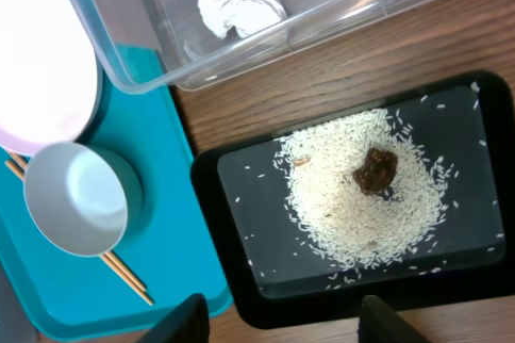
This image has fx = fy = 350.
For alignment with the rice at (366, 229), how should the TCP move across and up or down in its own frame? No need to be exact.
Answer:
Right: 8 cm, then down: 10 cm
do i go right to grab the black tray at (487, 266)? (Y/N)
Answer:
Y
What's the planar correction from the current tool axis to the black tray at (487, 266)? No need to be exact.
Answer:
Right: 19 cm, then down: 13 cm
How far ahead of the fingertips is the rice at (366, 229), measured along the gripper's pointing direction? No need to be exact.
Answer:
Around 22 cm
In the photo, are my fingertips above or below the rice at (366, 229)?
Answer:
Below
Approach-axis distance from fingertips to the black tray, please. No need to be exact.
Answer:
Around 19 cm
